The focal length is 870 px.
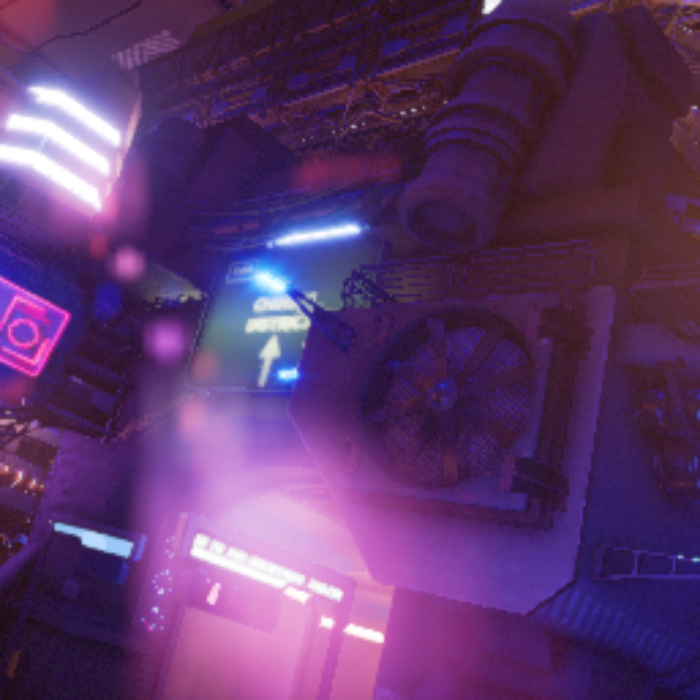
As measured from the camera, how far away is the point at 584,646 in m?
18.4

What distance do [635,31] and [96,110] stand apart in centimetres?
4126

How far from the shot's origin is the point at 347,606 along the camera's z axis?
20.2 meters

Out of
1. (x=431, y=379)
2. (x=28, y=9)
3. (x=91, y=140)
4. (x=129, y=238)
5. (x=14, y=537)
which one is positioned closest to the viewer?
(x=28, y=9)

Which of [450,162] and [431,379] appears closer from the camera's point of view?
[431,379]

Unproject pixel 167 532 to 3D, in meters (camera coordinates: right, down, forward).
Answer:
(-7.42, 7.27, 34.61)

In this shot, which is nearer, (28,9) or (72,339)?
(28,9)

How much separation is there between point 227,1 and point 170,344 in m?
24.4

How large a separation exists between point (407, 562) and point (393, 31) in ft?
151

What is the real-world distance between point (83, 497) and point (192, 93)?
4769 centimetres

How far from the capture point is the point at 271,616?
18349mm

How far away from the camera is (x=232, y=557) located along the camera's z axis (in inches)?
693

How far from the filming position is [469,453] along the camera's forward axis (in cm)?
1761

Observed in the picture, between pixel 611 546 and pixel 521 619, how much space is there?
233 centimetres

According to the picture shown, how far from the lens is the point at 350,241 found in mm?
29211

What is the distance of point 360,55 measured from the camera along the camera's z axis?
5892 centimetres

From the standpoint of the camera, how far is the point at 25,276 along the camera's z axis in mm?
28976

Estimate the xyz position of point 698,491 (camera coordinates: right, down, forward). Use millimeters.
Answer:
(6278, 2600, 18742)

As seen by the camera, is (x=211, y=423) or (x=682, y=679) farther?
(x=211, y=423)

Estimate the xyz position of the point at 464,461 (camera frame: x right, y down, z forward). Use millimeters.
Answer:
(1962, 2061, 17624)

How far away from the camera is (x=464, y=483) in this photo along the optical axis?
55.4 ft

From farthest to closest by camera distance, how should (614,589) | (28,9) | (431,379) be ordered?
(431,379) → (614,589) → (28,9)

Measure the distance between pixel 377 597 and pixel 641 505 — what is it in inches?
2196
